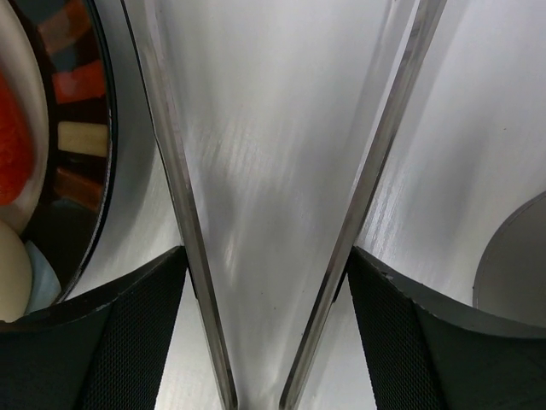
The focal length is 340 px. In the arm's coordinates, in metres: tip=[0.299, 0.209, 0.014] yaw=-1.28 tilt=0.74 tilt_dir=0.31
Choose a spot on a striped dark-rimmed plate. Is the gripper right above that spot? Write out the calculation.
Striped dark-rimmed plate: pixel (63, 32)
Where the gripper would land: (264, 252)
Gap right in the image ≈ -0.071 m
Gap up in the image ≈ 0.085 m
Image right, in the arm's axes = (cos(yaw), sin(yaw)) = (cos(-1.28), sin(-1.28)) = (0.287, -0.958)
Image up, in the arm's axes = (-sin(yaw), cos(yaw)) = (0.958, 0.287)
Move = gap right × image right + gap up × image up = -0.071 × (0.287, -0.958) + 0.085 × (0.958, 0.287) = (0.061, 0.092) m
Target = tip + move = (0.299, 0.209) + (0.061, 0.092) = (0.360, 0.301) m
Distance to move = √(0.061² + 0.092²) = 0.110 m
Lined up (within 0.02 m)? 0.110 ≥ 0.02, so no
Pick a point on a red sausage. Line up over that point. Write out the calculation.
Red sausage: pixel (15, 143)
Where the gripper would land: (264, 252)
Gap right in the image ≈ -0.091 m
Gap up in the image ≈ 0.046 m
Image right, in the arm's axes = (cos(yaw), sin(yaw)) = (cos(-1.28), sin(-1.28)) = (0.287, -0.958)
Image up, in the arm's axes = (-sin(yaw), cos(yaw)) = (0.958, 0.287)
Move = gap right × image right + gap up × image up = -0.091 × (0.287, -0.958) + 0.046 × (0.958, 0.287) = (0.018, 0.100) m
Target = tip + move = (0.299, 0.209) + (0.018, 0.100) = (0.317, 0.309) m
Distance to move = √(0.018² + 0.100²) = 0.102 m
Already lined up (within 0.02 m)? 0.102 ≥ 0.02, so no
